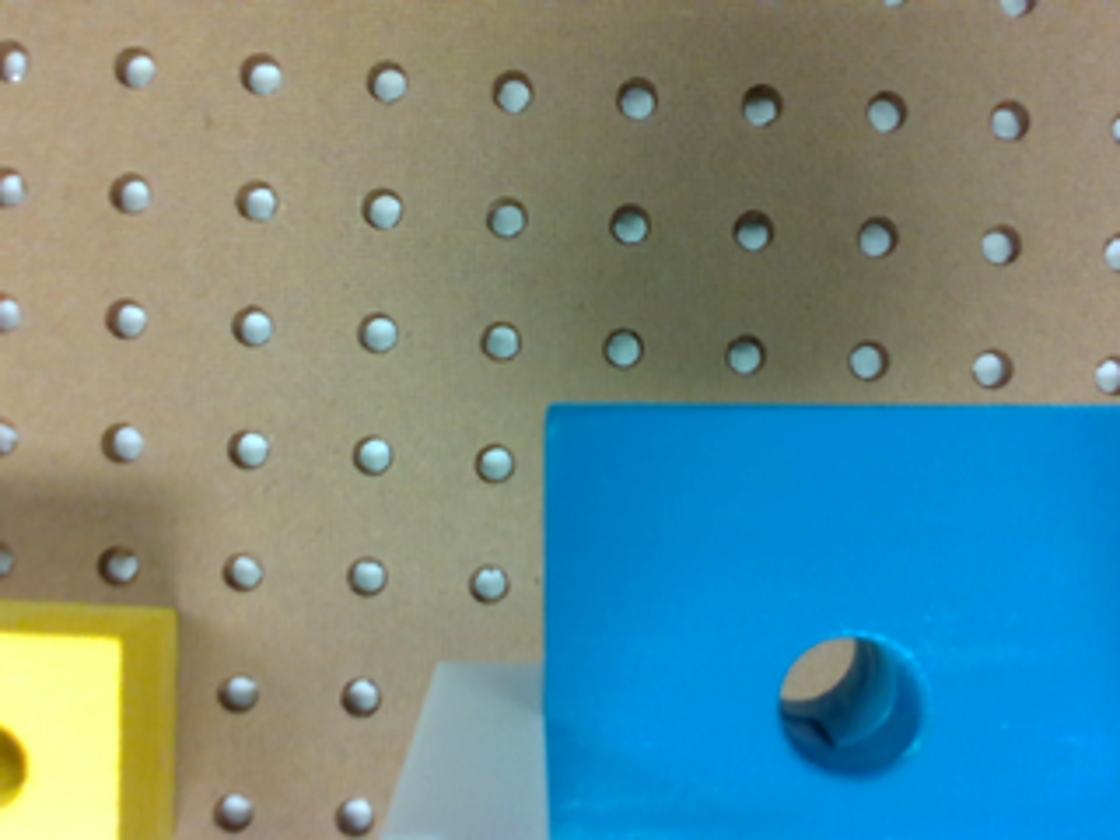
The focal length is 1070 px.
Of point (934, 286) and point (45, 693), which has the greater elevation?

point (45, 693)

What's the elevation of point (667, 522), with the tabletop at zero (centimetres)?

11.8cm

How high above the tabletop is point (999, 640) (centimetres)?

11.9cm

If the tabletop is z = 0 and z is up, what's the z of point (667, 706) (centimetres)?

11.8cm

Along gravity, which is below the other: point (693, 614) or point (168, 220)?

point (168, 220)

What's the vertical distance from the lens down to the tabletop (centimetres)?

22.1cm

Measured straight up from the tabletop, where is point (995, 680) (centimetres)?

11.9cm

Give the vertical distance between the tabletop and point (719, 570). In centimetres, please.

11.9cm

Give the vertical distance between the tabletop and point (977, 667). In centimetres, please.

11.9cm

